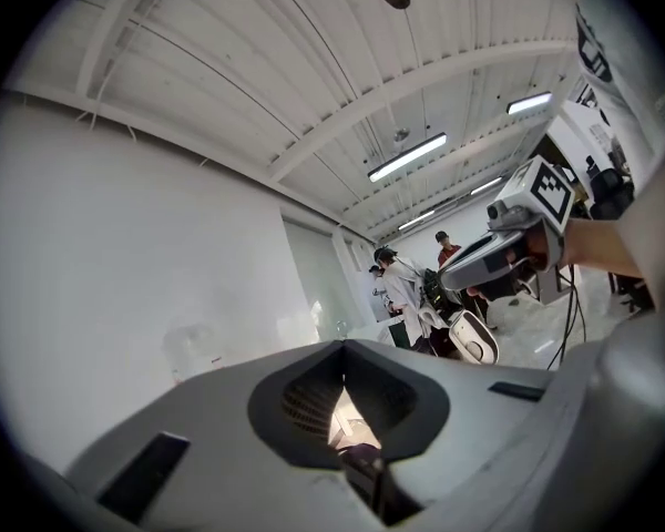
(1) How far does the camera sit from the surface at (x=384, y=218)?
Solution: roughly 4093 mm
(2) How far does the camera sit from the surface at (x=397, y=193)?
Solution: roughly 3051 mm
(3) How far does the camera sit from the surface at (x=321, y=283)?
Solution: roughly 2367 mm
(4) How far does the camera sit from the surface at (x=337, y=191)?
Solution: roughly 2563 mm
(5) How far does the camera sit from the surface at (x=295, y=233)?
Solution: roughly 2329 mm
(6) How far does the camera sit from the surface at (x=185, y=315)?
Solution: roughly 732 mm
